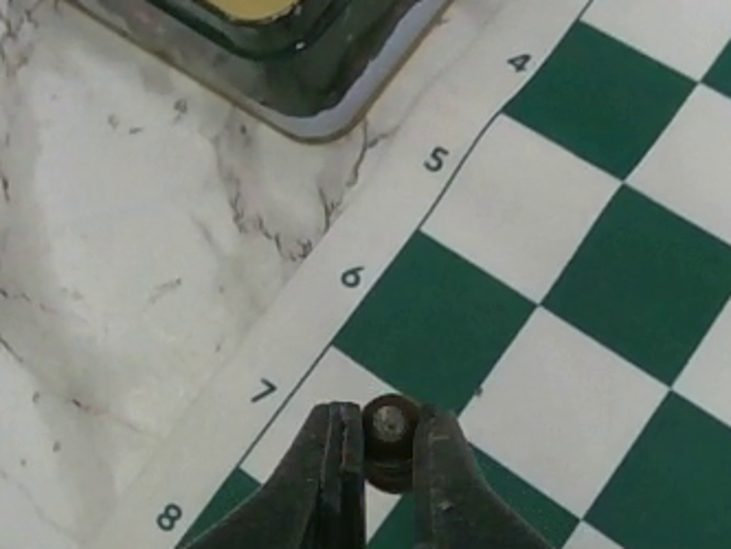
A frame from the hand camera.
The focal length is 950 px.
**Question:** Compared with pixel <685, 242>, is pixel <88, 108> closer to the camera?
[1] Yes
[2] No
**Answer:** 2

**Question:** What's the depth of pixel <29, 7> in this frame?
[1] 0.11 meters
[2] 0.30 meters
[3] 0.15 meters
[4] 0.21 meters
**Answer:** 2

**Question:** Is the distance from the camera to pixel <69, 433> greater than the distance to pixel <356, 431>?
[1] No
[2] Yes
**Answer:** 2

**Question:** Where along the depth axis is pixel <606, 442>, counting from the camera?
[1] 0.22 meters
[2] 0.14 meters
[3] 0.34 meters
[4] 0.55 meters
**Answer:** 1

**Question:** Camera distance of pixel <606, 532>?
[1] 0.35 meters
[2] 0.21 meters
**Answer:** 2

